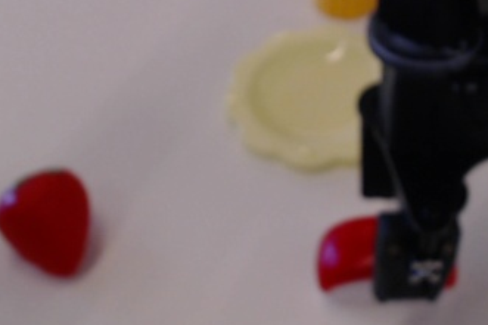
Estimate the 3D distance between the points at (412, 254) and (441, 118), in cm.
5.1
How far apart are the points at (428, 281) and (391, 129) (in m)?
0.07
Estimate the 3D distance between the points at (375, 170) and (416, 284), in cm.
6.0
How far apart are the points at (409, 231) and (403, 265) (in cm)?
1.8
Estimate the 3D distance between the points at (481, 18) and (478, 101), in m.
0.04
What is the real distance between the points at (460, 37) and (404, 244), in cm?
7.7
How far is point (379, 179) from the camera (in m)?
0.40
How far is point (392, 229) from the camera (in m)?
0.32
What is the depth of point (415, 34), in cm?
29.8
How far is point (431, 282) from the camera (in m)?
0.35
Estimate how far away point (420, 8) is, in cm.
29.0
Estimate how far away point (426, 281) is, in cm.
35.0
